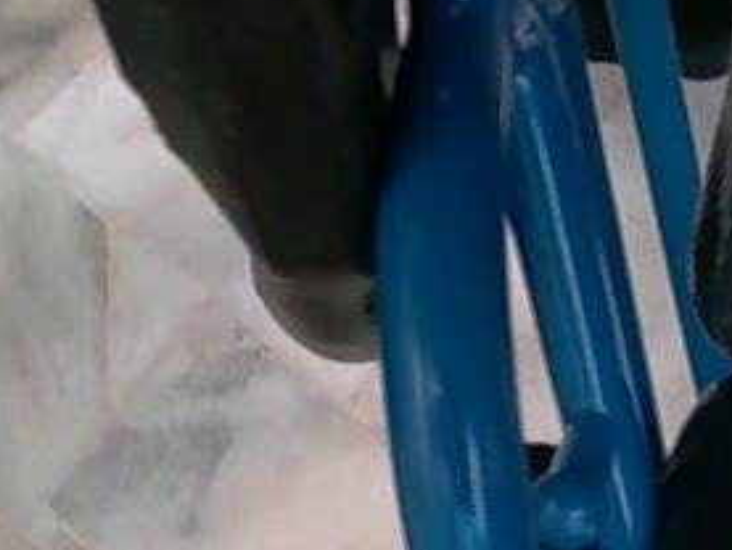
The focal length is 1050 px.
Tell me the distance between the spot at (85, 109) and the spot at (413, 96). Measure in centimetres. 85.8cm
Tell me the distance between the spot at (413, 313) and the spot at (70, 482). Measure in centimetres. 90.9cm
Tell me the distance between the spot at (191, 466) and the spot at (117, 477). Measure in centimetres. 6.9cm
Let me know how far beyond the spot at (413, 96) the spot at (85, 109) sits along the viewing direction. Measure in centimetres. 82.1cm
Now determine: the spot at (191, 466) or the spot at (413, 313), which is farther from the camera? the spot at (191, 466)
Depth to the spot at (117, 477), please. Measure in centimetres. 90.6cm
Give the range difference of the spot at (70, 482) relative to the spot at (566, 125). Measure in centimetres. 83.2cm
